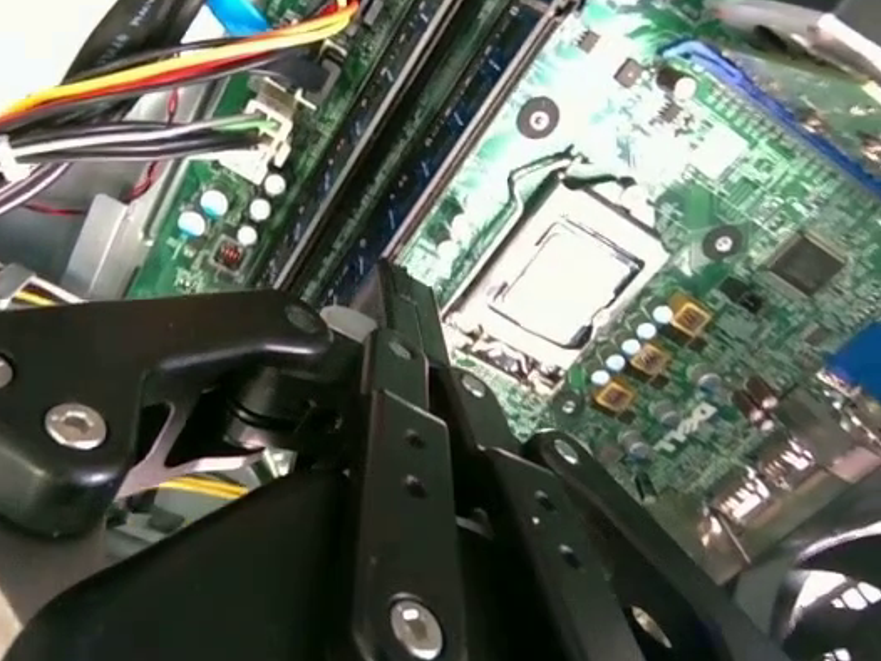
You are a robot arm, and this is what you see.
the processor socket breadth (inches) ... 2.2
